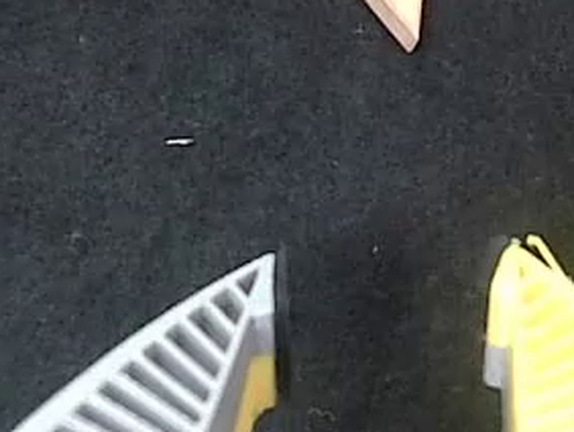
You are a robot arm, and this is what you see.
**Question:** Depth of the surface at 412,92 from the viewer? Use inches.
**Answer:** Looks like 6.9 inches.

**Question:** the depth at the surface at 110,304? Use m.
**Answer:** The depth is 0.163 meters.

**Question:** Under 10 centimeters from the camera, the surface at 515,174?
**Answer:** No

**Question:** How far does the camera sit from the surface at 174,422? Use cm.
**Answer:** 10.3 centimeters, roughly.

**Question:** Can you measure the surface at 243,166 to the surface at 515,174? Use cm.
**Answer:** Somewhere around 5.2 centimeters.

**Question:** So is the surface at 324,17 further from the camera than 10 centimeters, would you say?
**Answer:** Yes

